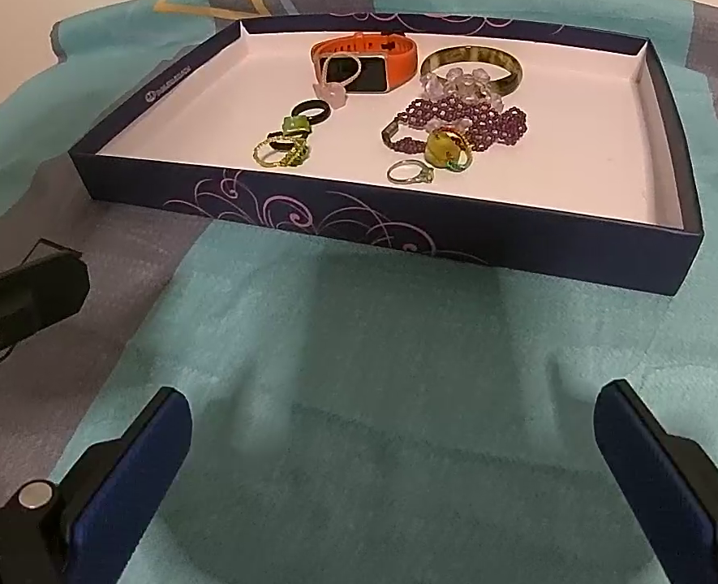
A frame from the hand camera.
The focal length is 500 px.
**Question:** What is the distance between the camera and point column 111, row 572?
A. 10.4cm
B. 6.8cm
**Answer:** B

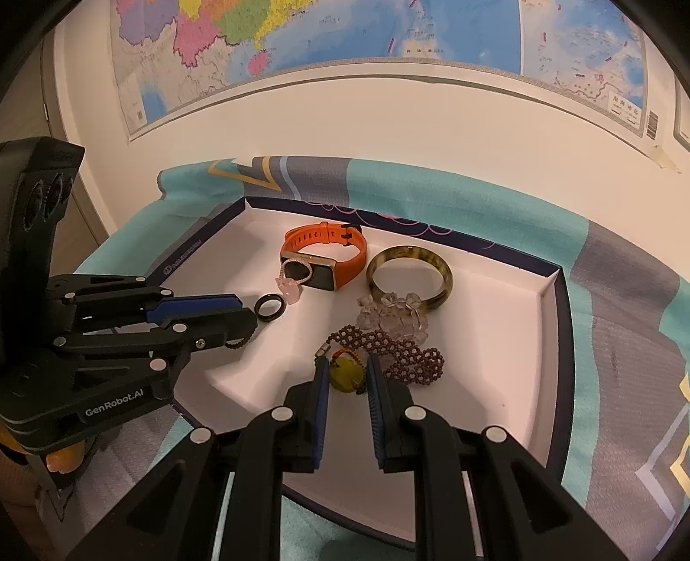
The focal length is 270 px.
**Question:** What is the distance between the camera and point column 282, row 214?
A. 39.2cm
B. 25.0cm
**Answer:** B

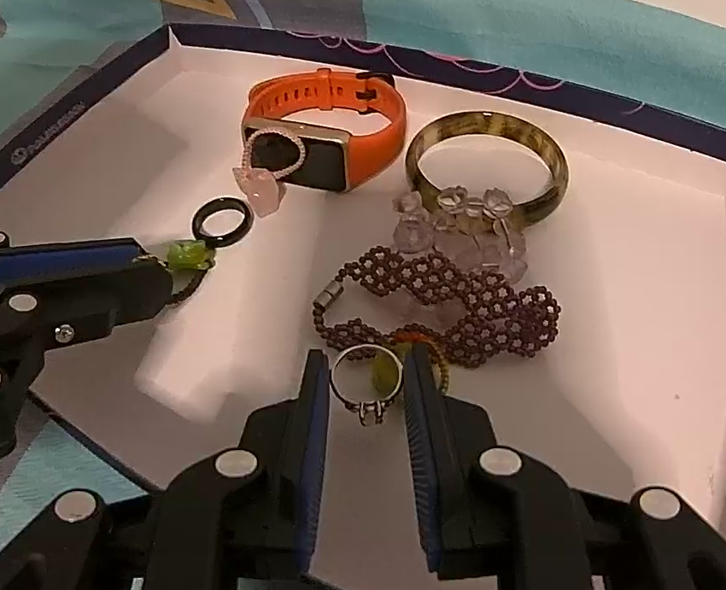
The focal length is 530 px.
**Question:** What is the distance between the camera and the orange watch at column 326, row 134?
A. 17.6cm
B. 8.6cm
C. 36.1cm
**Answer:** A

